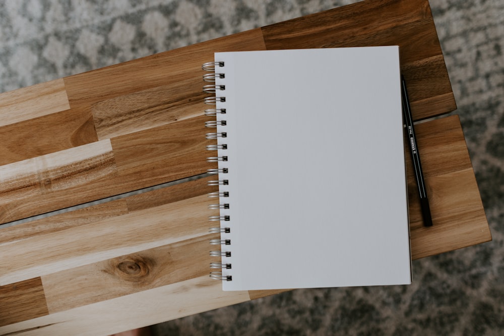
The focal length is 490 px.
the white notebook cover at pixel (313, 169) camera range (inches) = 19.8
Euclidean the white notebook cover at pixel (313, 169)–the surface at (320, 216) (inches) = 2.0
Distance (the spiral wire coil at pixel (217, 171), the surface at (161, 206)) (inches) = 3.0
